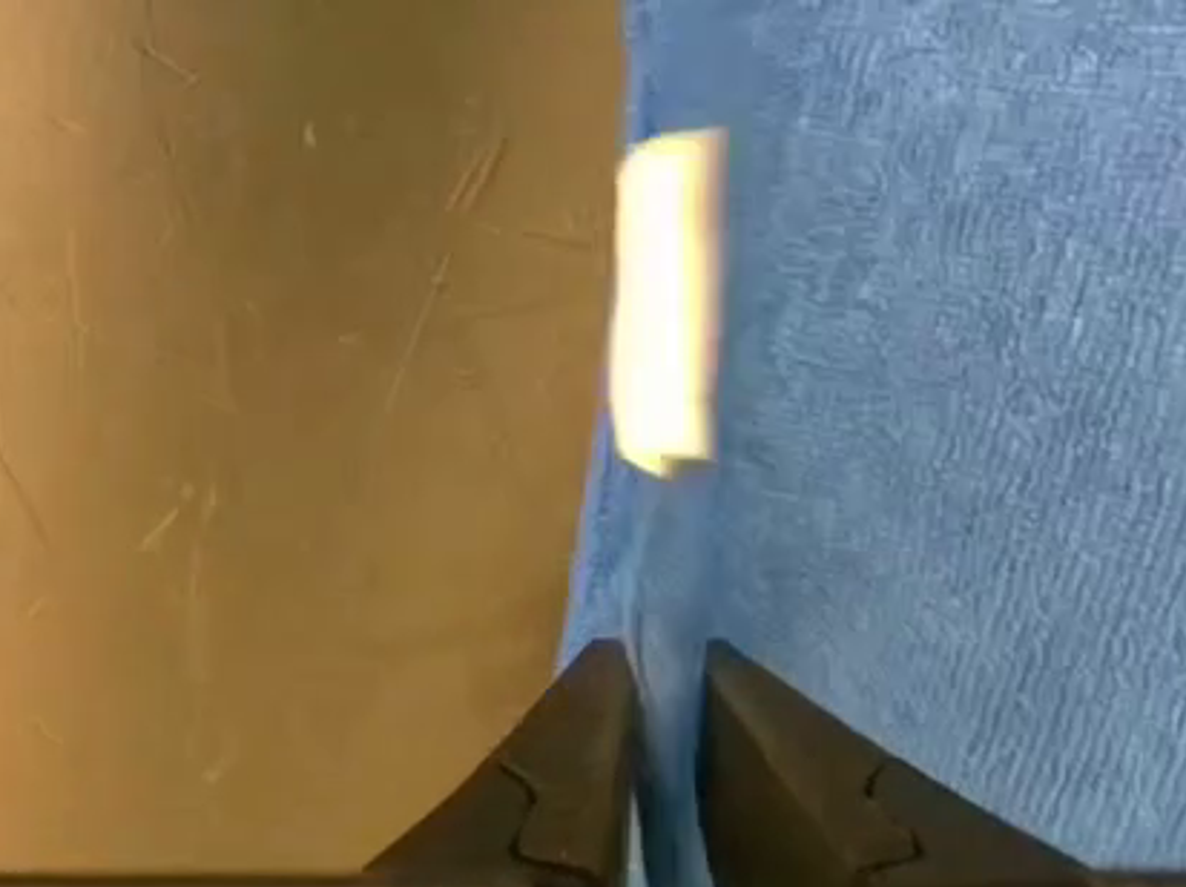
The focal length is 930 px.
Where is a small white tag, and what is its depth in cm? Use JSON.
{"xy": [667, 205], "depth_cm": 12.4}
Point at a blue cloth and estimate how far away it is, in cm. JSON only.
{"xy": [1081, 521], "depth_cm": 11.4}
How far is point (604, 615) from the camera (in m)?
0.136
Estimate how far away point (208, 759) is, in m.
0.165
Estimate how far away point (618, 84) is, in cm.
13.4
